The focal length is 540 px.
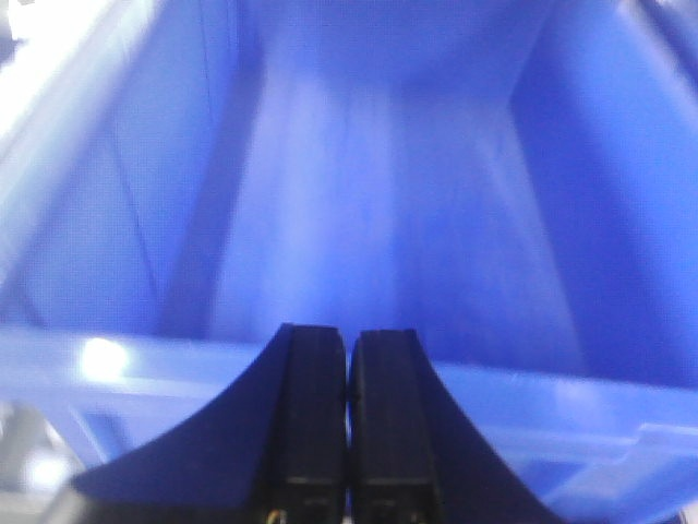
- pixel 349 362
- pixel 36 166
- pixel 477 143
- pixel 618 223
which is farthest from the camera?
pixel 477 143

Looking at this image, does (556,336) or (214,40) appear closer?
(556,336)

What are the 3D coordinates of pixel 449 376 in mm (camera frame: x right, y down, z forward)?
(39, 48, 186)

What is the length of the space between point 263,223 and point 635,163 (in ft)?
0.911

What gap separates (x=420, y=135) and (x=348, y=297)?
22.3cm

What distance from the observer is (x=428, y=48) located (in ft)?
1.878

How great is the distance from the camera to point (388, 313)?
0.404 m

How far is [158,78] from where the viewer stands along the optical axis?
339 mm

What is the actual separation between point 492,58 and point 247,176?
11.67 inches

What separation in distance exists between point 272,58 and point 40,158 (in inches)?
15.69

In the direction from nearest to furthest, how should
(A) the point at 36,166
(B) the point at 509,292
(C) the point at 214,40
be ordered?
(A) the point at 36,166, (B) the point at 509,292, (C) the point at 214,40

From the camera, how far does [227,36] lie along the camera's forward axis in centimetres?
53.5

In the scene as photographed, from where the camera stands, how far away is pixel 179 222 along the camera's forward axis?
1.360 ft

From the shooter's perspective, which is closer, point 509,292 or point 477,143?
point 509,292

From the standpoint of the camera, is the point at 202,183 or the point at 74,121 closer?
the point at 74,121

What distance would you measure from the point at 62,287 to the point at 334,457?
0.636ft

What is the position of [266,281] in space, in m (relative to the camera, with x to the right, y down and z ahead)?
(-0.052, 0.034, 0.408)

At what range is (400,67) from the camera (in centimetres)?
58.9

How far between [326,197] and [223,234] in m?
0.100

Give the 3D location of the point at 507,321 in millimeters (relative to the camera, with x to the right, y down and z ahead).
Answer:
(132, 65, 414)

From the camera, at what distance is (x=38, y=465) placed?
12.41 inches

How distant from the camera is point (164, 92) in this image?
1.161 ft

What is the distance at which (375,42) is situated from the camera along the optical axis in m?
0.570
